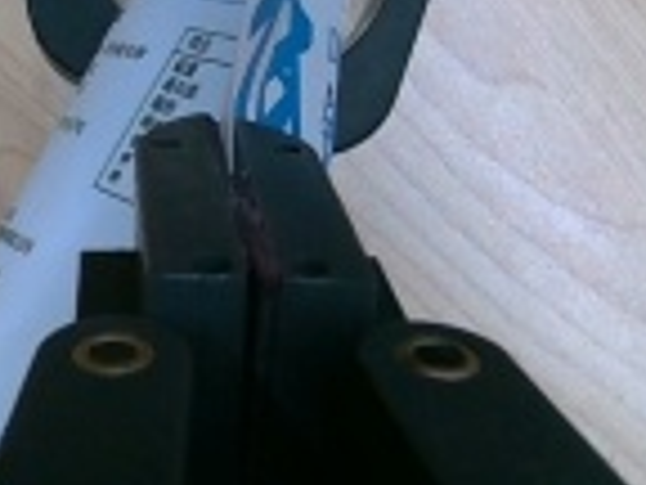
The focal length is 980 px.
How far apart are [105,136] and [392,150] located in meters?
0.151

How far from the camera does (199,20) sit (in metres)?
0.133

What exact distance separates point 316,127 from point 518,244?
162mm

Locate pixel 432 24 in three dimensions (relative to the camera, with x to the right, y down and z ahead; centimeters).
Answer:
(2.9, -6.0, 27.6)

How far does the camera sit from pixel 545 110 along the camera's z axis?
0.932ft

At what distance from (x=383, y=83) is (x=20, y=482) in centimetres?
14.0

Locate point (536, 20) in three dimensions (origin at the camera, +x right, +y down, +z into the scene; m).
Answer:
(0.058, -0.062, 0.283)

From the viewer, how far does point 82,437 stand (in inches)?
2.49

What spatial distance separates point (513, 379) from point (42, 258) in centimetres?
7.2

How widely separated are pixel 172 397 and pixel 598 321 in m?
0.236

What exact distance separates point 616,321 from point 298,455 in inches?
8.68

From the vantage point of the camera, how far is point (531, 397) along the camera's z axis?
74 millimetres

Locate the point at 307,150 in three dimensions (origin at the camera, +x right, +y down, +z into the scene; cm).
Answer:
(-0.2, -1.0, 11.0)

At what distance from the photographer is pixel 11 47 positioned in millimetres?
248

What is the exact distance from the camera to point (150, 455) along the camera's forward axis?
2.46 inches

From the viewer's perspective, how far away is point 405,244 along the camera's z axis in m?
0.275

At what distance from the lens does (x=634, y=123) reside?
0.291m

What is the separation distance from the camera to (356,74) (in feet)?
0.611
